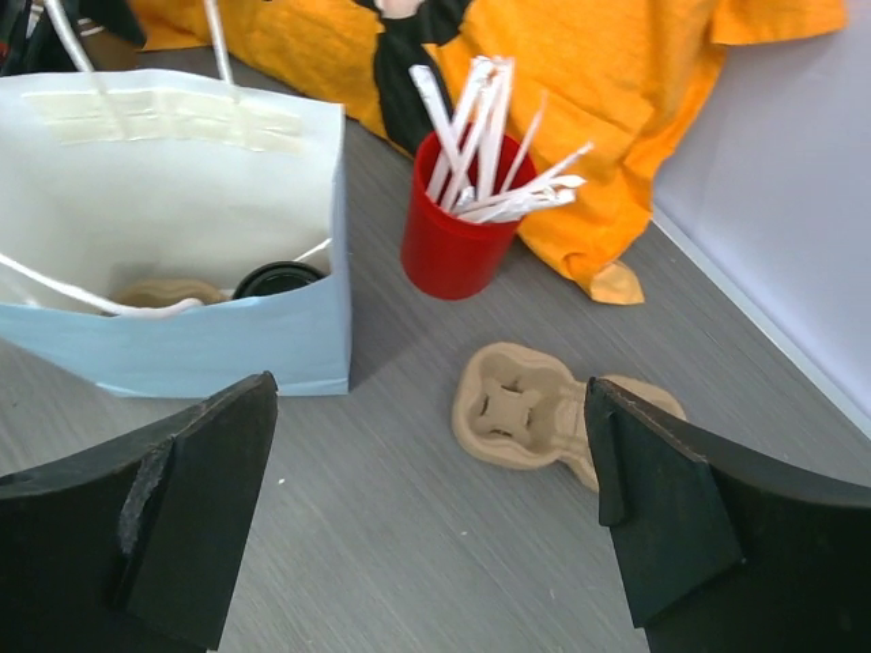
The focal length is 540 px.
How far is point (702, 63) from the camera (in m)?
0.487
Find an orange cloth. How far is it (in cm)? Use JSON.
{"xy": [628, 71], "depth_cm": 46.3}
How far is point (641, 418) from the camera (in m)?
0.110
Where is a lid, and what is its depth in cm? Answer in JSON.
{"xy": [286, 275], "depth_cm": 41.2}
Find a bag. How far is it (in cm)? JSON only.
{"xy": [140, 176], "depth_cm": 37.6}
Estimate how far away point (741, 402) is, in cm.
57.7
